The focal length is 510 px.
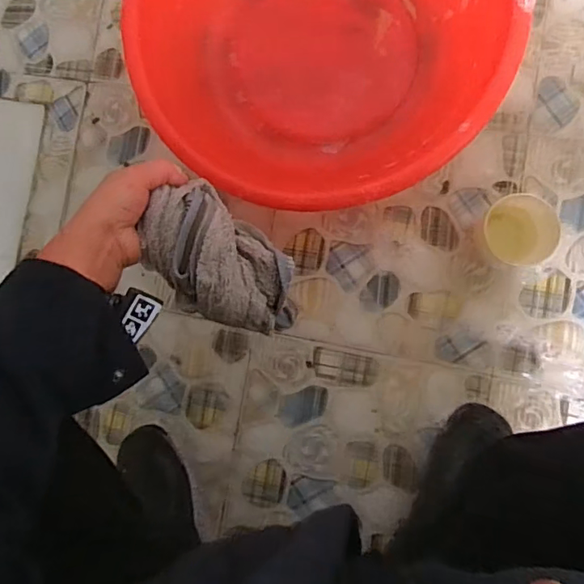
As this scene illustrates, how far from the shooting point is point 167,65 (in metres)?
0.575

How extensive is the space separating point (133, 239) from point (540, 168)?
49.3cm

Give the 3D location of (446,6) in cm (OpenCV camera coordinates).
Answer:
(19.3, -35.6, 59.7)

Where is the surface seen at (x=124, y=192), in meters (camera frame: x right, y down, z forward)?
(-0.133, -0.081, 0.398)

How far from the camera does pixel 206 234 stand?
40.9cm

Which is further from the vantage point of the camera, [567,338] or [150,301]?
[567,338]

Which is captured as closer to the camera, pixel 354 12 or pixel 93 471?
pixel 93 471

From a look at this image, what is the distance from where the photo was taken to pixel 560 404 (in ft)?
2.086

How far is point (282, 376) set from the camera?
0.680m

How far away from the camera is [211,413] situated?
2.277 feet

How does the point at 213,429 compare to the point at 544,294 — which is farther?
the point at 213,429

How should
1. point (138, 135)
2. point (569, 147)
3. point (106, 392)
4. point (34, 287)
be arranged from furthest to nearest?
point (138, 135)
point (569, 147)
point (106, 392)
point (34, 287)

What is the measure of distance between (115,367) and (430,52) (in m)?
0.517

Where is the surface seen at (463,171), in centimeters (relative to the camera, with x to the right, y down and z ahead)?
(21.5, -15.2, 62.7)

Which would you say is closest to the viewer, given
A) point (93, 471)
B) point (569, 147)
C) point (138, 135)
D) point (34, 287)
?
point (34, 287)

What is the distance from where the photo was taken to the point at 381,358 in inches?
25.82

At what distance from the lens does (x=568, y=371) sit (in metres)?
0.631

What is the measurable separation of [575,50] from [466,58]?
0.502ft

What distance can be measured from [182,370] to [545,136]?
549 mm

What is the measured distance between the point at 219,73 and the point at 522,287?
46.8cm

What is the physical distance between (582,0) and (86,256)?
0.648 metres

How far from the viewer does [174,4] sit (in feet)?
1.878

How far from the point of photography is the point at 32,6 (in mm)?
709
